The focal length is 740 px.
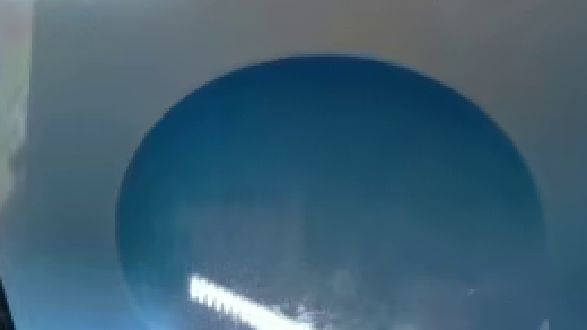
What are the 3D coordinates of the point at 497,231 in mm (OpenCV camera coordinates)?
(22, 7, 78)

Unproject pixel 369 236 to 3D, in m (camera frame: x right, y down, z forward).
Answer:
(0.008, 0.008, 0.079)

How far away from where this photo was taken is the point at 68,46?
7.2 centimetres

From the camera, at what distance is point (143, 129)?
76mm

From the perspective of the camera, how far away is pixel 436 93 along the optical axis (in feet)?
0.237

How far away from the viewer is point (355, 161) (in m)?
0.076

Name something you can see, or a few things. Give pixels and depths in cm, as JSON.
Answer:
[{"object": "phone", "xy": [333, 163], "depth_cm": 7.6}]

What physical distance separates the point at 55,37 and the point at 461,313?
5.2cm

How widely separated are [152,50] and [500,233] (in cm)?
4.1

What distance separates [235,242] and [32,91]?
2.6cm

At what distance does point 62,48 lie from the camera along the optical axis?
7.2 centimetres

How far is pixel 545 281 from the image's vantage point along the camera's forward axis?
80 mm

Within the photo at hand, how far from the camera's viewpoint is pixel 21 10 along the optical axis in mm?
71

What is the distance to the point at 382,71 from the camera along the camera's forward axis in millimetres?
72
